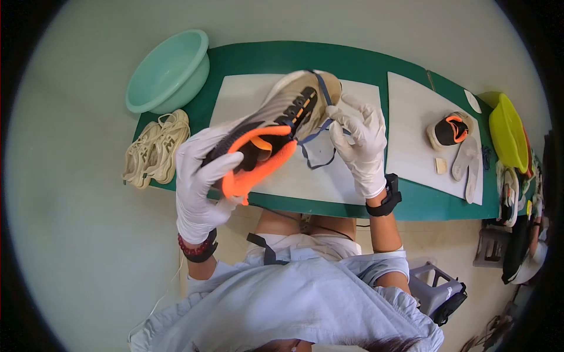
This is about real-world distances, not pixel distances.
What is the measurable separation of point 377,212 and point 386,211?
19 mm

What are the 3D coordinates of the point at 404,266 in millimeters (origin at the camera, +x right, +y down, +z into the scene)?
(241, 179, 258)

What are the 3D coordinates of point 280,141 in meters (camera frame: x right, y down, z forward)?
(0.000, -0.043, 0.230)

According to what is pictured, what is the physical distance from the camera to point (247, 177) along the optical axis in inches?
9.34

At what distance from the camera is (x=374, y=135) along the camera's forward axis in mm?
228

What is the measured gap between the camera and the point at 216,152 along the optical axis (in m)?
0.198

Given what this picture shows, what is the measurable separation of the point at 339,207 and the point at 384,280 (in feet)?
0.713

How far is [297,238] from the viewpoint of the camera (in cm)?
57.1

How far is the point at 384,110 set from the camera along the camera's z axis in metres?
0.455

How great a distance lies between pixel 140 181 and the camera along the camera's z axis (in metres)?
0.472

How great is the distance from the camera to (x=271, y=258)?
438 millimetres

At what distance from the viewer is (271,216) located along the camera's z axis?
586mm

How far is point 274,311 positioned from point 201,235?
15.1 centimetres

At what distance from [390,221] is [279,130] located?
0.276 m

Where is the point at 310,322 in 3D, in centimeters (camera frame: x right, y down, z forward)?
(3.8, 19.0, 17.3)

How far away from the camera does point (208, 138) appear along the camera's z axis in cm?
20.1
